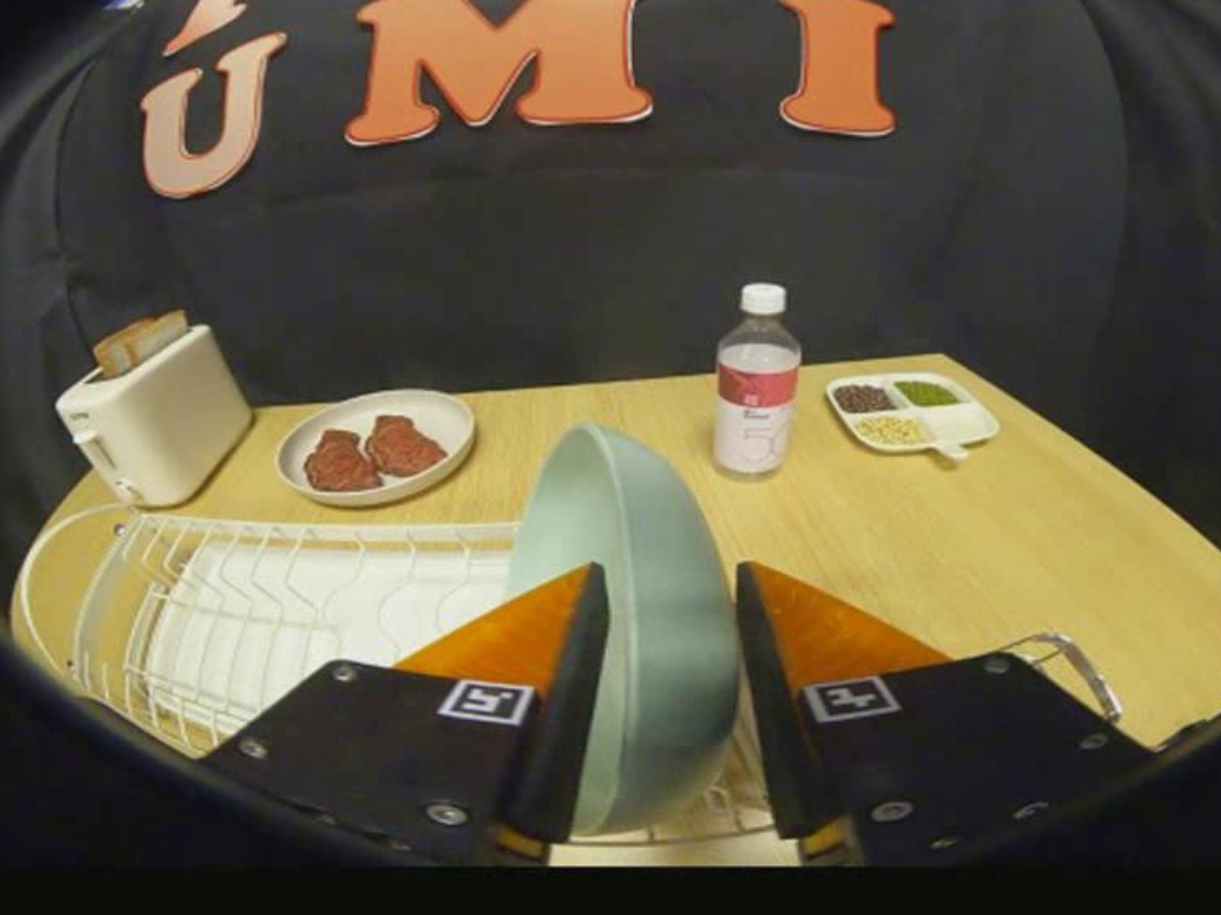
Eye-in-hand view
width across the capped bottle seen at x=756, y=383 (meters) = 0.057
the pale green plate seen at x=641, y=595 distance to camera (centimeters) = 11.1
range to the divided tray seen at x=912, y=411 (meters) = 0.481
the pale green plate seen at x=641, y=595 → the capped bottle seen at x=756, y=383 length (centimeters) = 27.0
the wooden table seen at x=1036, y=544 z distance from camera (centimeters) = 31.1
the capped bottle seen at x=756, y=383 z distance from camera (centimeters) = 36.5
